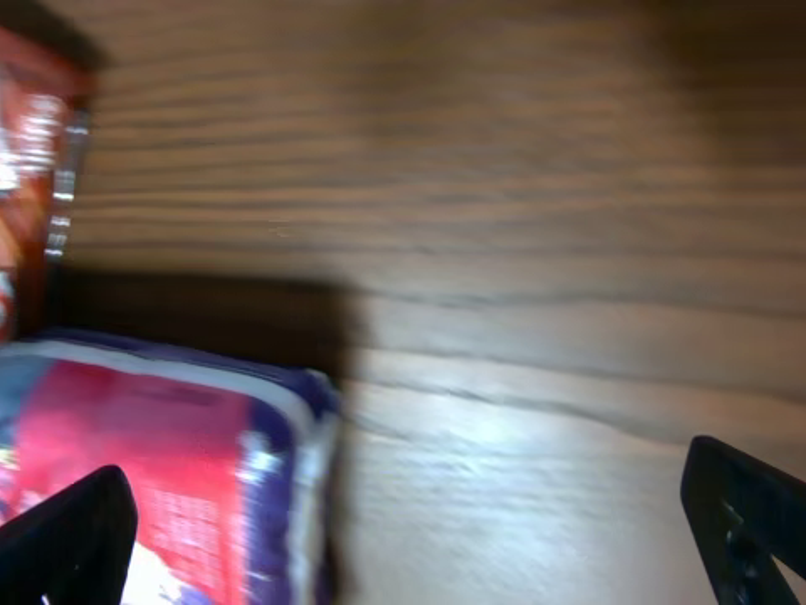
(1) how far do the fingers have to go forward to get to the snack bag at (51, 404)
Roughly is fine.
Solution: 6 cm
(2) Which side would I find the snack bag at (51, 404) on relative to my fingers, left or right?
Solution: left
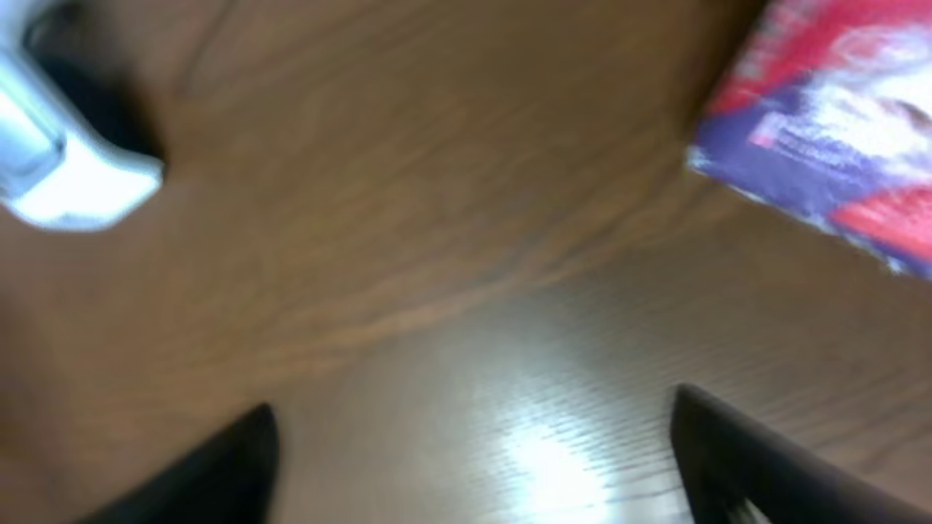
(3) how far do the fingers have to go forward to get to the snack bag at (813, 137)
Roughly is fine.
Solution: 15 cm
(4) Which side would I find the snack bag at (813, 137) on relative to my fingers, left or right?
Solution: right
